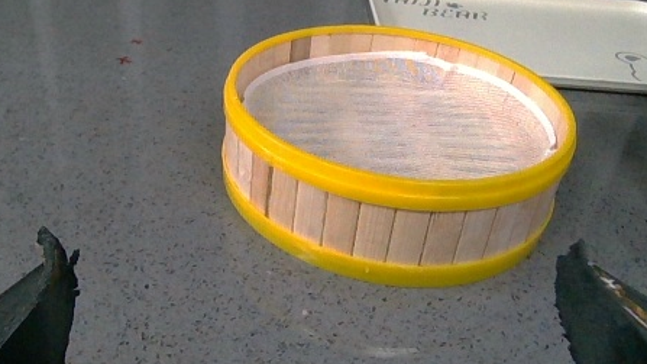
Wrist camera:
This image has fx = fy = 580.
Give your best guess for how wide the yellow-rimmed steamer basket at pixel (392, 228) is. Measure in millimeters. about 193mm
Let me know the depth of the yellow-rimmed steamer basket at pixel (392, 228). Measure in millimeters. about 298mm
